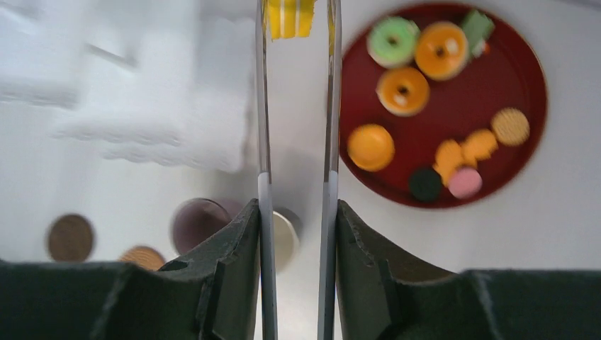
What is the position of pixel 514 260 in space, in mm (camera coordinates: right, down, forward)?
(301, 129, 431)

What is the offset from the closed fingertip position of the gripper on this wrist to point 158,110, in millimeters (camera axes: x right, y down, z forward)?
(-176, -90, 223)

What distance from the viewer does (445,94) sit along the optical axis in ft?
1.477

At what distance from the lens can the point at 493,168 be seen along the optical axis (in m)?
0.434

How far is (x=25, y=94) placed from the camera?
256mm

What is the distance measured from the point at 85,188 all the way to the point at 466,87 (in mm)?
645

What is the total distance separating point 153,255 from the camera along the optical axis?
50.3 centimetres

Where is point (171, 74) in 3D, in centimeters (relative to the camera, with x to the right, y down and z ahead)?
(-16.0, -11.6, 36.8)

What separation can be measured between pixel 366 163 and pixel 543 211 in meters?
0.260

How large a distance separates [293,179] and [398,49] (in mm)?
246

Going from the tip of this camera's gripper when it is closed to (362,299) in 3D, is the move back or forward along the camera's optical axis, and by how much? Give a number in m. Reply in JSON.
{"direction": "back", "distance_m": 0.072}

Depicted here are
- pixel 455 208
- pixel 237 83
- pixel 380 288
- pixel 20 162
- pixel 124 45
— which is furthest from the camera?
pixel 20 162

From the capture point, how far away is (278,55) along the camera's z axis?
492 mm

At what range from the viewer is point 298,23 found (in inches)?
8.12

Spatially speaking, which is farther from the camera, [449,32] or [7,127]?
[7,127]

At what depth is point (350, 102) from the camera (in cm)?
46.7

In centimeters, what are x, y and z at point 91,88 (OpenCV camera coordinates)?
(-26.4, -10.2, 37.8)

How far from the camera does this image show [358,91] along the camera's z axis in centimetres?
46.6

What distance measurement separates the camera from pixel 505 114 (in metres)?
0.429

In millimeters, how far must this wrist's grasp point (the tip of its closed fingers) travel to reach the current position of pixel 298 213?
331

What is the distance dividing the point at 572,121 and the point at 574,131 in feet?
0.047

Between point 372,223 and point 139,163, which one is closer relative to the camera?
point 372,223

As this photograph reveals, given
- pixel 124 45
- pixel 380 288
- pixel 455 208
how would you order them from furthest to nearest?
1. pixel 455 208
2. pixel 124 45
3. pixel 380 288

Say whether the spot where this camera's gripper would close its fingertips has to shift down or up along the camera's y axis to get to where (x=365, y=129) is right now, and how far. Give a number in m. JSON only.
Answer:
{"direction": "up", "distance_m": 0.074}

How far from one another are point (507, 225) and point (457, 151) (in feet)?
0.428

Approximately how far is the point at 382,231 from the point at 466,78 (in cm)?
25.8

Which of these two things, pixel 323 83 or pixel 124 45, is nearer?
pixel 124 45
